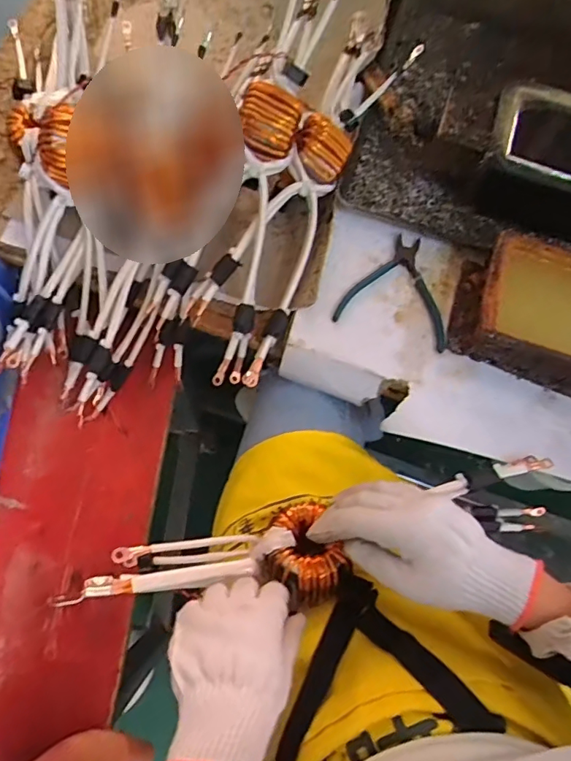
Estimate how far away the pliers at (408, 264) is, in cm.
58.9
